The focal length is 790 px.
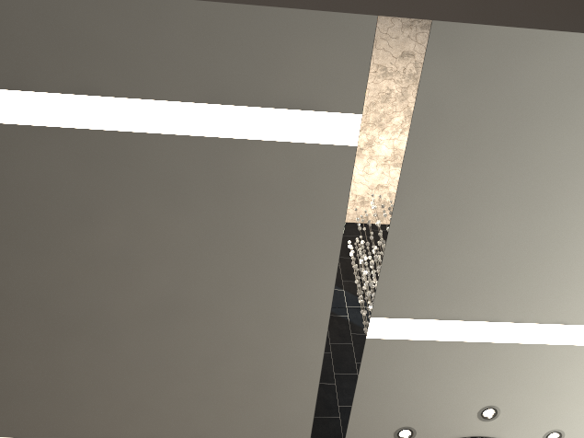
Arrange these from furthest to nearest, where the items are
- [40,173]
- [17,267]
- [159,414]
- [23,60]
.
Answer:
[159,414], [17,267], [40,173], [23,60]

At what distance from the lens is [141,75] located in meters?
4.74

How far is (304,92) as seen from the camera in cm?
484

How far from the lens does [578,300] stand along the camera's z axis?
19.0 feet

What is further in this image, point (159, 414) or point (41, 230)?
point (159, 414)

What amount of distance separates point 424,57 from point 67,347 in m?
3.12

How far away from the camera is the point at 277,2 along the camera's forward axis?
1.34m

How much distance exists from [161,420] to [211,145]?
7.94 ft

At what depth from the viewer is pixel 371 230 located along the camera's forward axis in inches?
211

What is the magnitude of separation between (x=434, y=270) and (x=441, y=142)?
944 mm

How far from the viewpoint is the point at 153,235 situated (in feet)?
17.3

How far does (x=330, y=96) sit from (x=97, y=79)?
1.30 metres

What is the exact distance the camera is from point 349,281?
18.3ft

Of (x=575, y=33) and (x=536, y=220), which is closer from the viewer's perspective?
(x=575, y=33)

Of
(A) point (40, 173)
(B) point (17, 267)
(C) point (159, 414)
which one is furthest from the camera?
(C) point (159, 414)

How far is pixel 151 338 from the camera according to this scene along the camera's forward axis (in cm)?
575

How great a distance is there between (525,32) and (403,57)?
675 millimetres

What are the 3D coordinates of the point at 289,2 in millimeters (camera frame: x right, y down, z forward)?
(-3, -318, 1340)

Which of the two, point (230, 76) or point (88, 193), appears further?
point (88, 193)

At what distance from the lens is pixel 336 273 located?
5530 millimetres

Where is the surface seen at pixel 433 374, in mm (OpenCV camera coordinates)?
(1108, 1182, 6105)

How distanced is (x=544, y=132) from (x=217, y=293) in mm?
2333

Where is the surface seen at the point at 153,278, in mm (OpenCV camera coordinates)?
(-940, 398, 5464)
